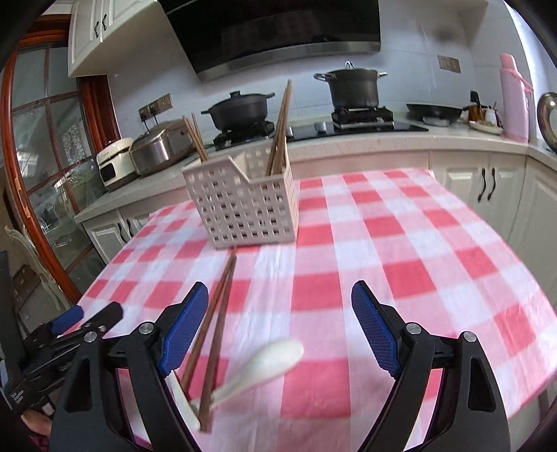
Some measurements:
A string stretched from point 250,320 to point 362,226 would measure 219 millimeters.
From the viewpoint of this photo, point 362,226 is 322 millimeters away.
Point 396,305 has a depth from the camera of 190 millimeters.
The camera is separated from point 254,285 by 265 millimeters.
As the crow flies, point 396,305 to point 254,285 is 171 millimeters.
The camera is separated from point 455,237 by 241 millimeters.
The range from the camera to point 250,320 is 219 millimeters.
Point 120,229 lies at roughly 733 millimeters from the camera.
